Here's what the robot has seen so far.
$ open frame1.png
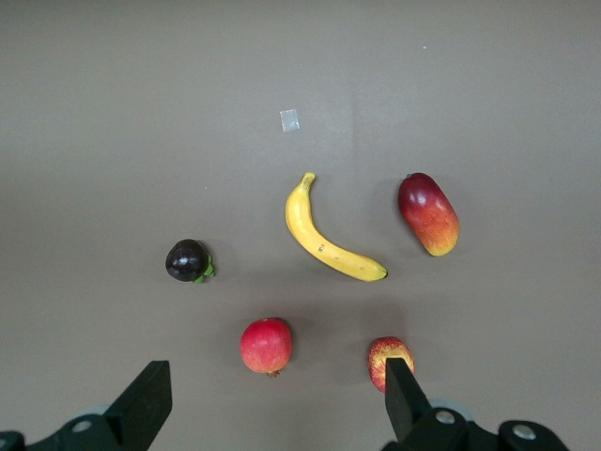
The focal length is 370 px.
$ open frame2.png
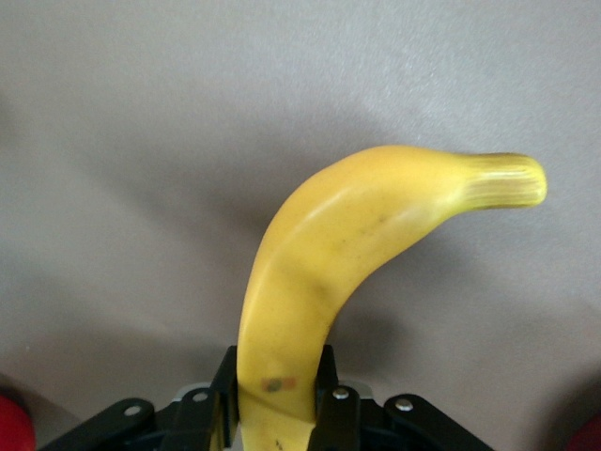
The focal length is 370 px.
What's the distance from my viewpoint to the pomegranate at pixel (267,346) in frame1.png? It's about 51.4 cm away.
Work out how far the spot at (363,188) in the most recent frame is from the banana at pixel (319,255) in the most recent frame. Straight line: 2.5 cm.
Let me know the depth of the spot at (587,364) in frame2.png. It's roughly 15.0 cm from the lens.
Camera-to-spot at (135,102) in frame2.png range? The depth is 14.3 cm.
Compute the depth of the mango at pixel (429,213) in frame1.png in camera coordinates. Its depth is about 48.2 cm.
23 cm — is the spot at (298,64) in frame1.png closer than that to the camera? no
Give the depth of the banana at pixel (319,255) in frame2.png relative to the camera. Maybe 11.4 cm.
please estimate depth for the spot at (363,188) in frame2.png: Estimated at 11.0 cm.
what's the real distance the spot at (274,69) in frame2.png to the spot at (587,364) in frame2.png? Roughly 17.2 cm in a straight line.
